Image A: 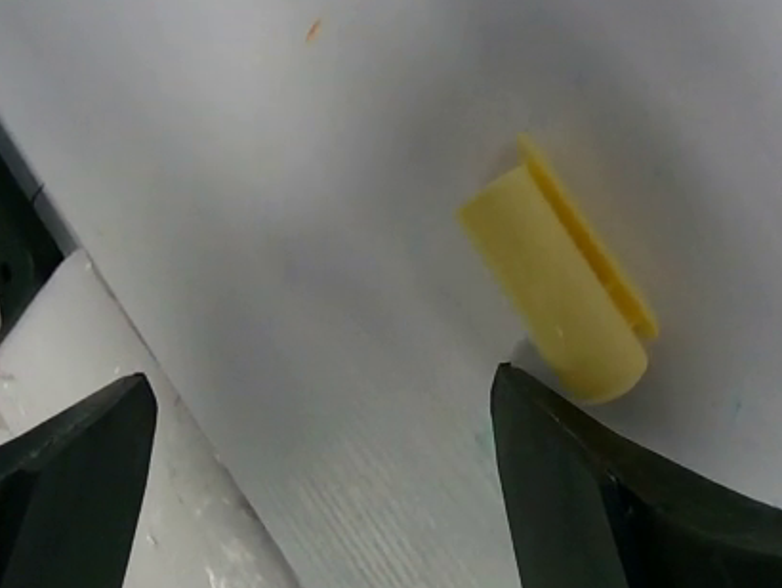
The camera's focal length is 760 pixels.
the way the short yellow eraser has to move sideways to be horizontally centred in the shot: left.
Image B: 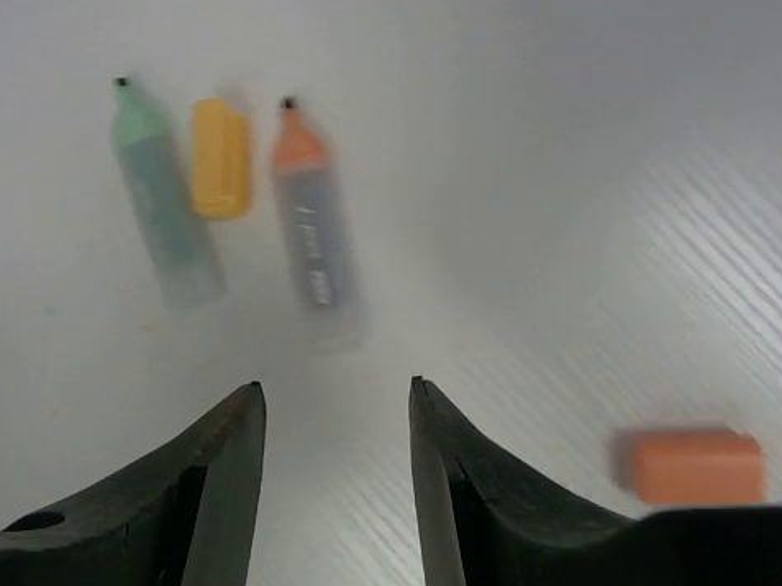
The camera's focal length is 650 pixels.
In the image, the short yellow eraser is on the left.
